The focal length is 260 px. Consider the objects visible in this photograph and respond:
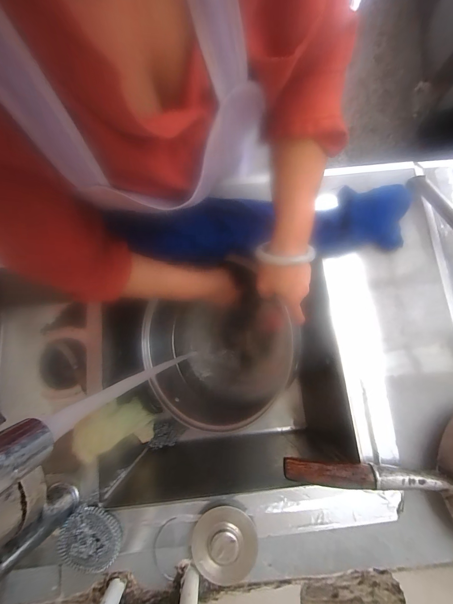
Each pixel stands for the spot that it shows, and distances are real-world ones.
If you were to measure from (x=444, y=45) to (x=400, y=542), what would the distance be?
7.310 feet

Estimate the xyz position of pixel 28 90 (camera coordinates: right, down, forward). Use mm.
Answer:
(-116, -124, 150)

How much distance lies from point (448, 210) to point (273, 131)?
1.074ft

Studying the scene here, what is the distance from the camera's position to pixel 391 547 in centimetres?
34.1

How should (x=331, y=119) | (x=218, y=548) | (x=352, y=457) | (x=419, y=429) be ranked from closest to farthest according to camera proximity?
(x=331, y=119), (x=218, y=548), (x=419, y=429), (x=352, y=457)

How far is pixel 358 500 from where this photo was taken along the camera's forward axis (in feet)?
1.149

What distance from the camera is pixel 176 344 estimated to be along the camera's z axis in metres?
0.564

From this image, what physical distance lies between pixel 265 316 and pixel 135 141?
15.36 inches

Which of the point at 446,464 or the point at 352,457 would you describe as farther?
the point at 352,457

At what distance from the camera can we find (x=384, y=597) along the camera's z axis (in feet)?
0.993

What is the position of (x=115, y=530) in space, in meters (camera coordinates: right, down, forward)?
(-0.145, 0.298, 0.333)

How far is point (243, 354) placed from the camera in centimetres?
53.3

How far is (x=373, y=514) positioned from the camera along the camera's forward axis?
1.144ft

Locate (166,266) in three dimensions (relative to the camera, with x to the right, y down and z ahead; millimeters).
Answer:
(-92, -53, 389)

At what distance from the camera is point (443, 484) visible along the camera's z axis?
0.320 m

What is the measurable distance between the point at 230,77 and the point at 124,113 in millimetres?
98

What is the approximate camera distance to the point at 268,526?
1.136ft

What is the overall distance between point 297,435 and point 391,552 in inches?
8.88

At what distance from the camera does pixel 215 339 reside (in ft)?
1.841

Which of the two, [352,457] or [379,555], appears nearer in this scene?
[379,555]

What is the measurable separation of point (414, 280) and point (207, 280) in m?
0.336

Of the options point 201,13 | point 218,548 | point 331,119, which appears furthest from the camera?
point 218,548

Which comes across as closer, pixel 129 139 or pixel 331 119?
pixel 129 139
